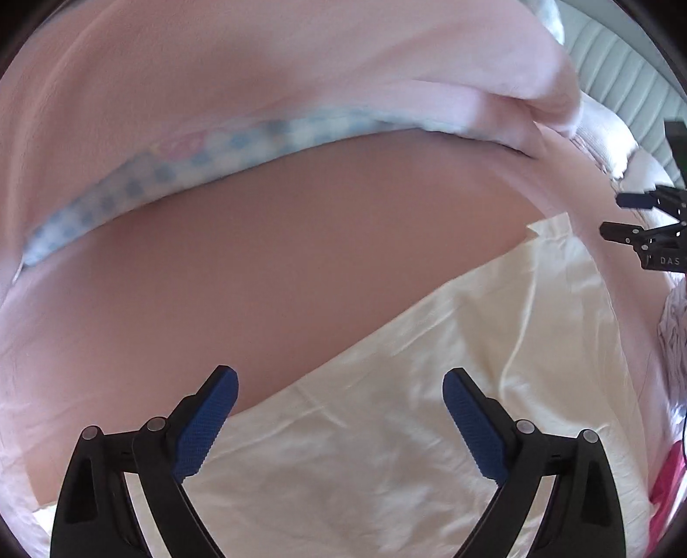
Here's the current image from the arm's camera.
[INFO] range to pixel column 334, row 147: 0.209 m
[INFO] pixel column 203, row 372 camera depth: 0.129 m
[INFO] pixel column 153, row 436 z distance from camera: 0.053 m
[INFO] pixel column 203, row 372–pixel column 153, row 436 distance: 0.080 m
